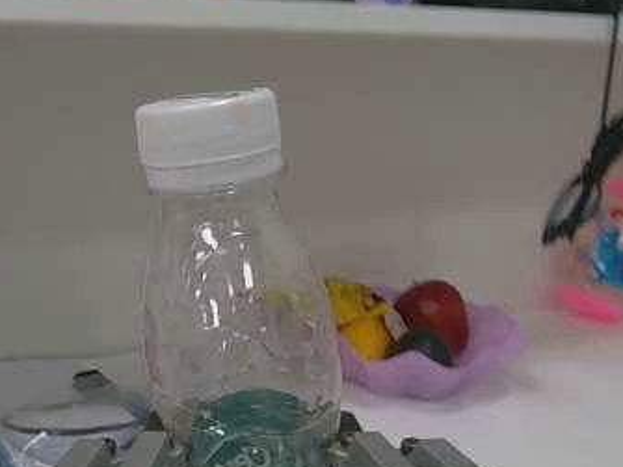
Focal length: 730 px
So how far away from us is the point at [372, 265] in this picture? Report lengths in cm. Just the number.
86.2

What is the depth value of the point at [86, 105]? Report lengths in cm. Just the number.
66.0

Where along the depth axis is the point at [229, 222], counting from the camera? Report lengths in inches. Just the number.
6.7

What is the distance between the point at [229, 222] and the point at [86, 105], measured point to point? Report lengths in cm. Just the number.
53.8

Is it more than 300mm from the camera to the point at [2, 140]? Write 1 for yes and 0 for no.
1

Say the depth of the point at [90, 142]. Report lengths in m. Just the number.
0.669

